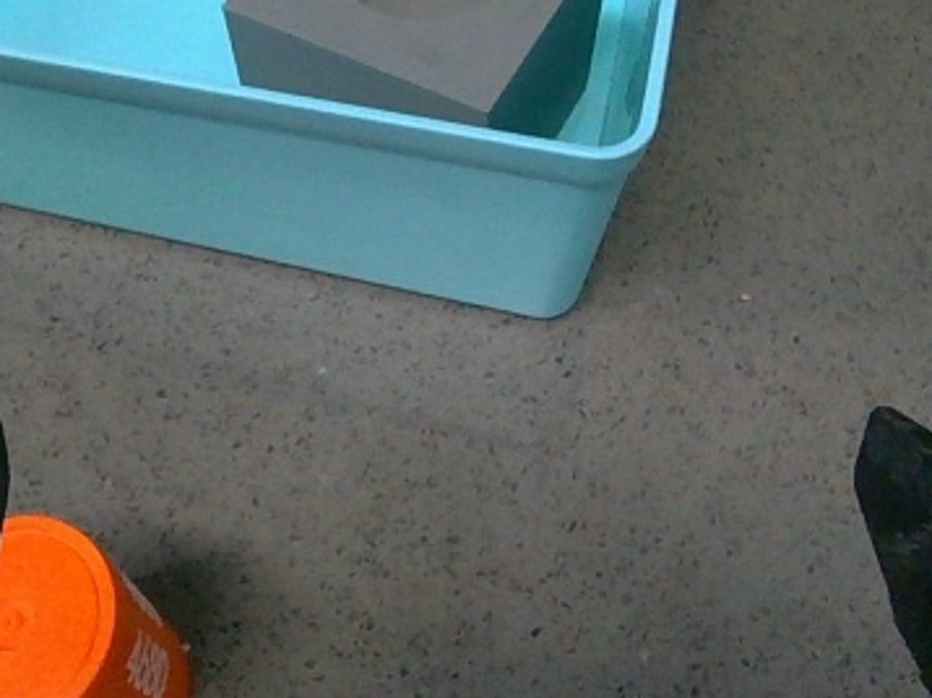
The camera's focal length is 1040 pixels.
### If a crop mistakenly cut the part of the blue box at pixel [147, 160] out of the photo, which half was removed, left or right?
left

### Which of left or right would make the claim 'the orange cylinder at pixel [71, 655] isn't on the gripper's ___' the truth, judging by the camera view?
right

